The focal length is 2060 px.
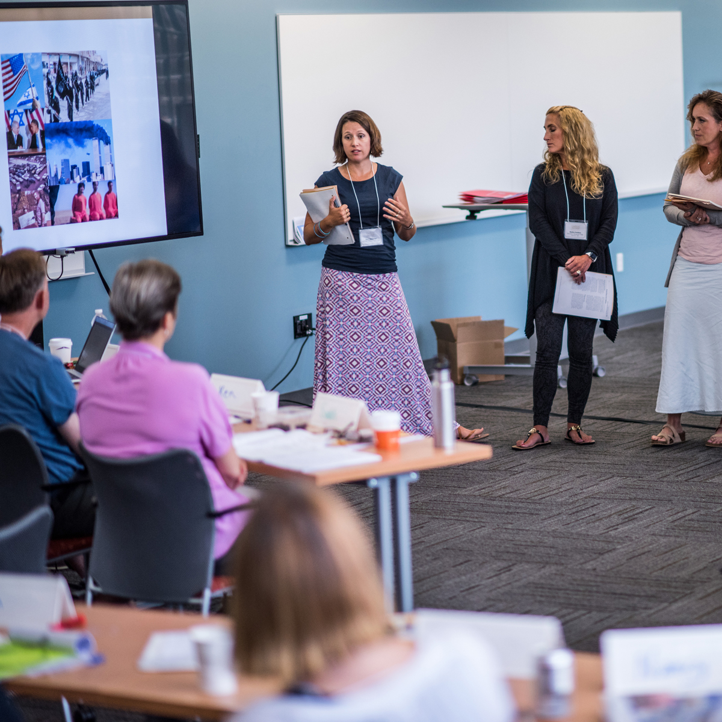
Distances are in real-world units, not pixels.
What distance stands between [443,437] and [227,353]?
22.6ft

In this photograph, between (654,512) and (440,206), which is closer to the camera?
(654,512)

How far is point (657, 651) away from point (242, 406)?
367 centimetres

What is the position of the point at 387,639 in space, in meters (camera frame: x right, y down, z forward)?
(0.03, 0.32, 2.35)

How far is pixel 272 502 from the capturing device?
7.67 feet

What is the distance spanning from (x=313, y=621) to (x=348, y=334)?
24.9ft

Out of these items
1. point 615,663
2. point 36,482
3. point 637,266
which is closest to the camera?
point 615,663

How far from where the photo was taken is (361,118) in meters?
9.62

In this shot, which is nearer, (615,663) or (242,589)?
(242,589)

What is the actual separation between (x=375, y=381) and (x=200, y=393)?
16.7 ft

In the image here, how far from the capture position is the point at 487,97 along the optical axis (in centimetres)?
1465

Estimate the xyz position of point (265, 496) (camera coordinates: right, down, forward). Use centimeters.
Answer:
(-11, 16, 245)

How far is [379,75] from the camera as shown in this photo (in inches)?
524

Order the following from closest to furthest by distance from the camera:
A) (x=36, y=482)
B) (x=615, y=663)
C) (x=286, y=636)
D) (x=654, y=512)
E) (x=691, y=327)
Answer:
(x=286, y=636), (x=615, y=663), (x=36, y=482), (x=654, y=512), (x=691, y=327)

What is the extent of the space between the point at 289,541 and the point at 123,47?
7.62m

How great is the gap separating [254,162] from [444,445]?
6.89 m

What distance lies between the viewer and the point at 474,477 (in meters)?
9.73

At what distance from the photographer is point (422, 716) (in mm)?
2236

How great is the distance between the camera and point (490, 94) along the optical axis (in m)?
14.7

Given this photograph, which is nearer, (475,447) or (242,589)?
(242,589)

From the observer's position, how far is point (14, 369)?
571 cm

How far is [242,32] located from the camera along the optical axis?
1191 centimetres

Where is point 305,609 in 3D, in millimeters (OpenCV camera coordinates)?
(-60, 269, 2232)
